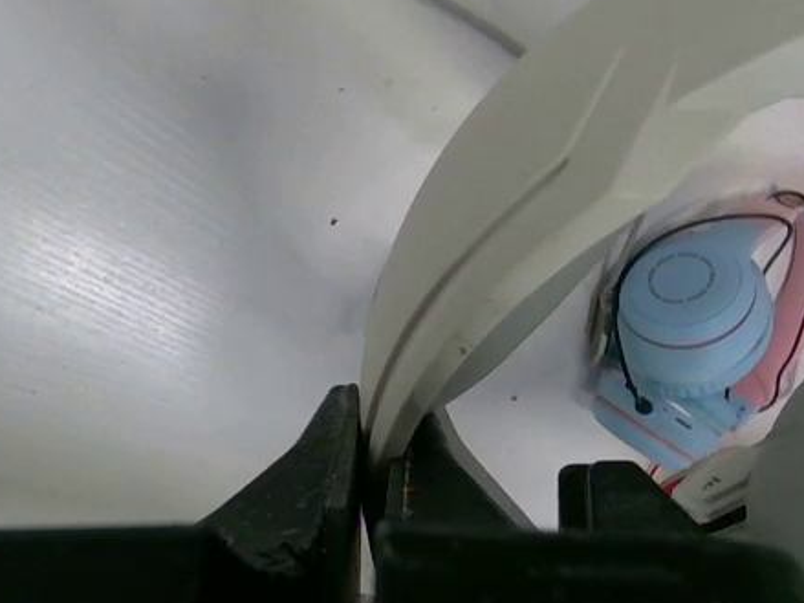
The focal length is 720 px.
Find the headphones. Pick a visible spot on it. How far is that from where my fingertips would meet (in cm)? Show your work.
Where the fingertips would meet: at (384, 409), depth ≈ 14.9 cm
Headphones: at (704, 350), depth ≈ 36.4 cm
Forward = object depth - fingertip depth = 36.4 - 14.9 = 21.5 cm
Right of the fingertips ≈ 15.4 cm
Down from the fingertips ≈ -0.6 cm
Total distance = √(forward² + right² + down²) = √(21.5² + 15.4² + (-0.6)²) = 26.5 cm
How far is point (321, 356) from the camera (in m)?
0.336
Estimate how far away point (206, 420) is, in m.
0.325
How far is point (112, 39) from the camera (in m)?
0.221
